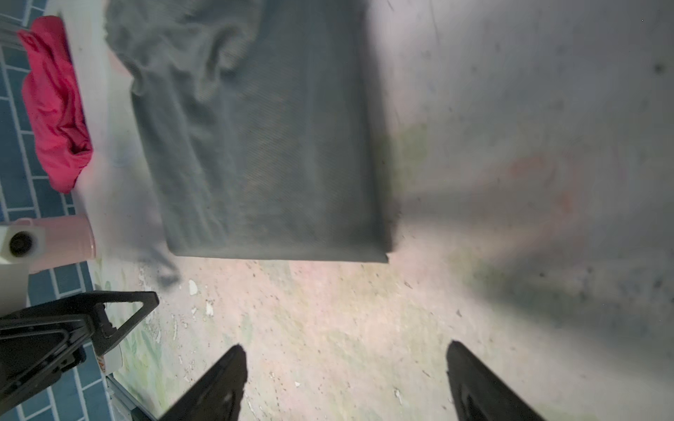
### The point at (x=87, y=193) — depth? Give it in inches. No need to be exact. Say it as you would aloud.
seventeen inches

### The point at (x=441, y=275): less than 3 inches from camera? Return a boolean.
false

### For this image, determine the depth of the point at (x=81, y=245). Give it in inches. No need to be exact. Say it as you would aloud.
eighteen inches

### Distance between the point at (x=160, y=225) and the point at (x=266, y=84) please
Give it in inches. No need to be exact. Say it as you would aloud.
ten inches

